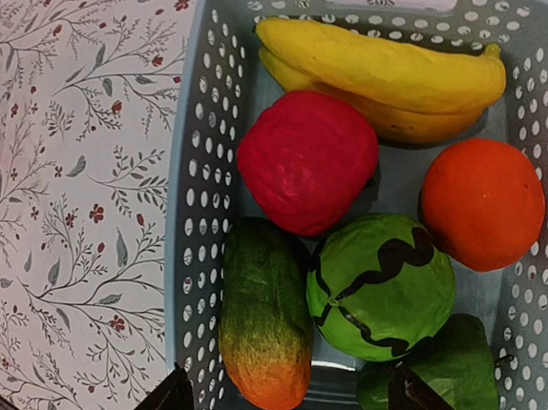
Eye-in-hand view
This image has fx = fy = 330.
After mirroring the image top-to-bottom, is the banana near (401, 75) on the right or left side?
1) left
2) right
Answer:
2
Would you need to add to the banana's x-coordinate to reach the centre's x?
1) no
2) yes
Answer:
1
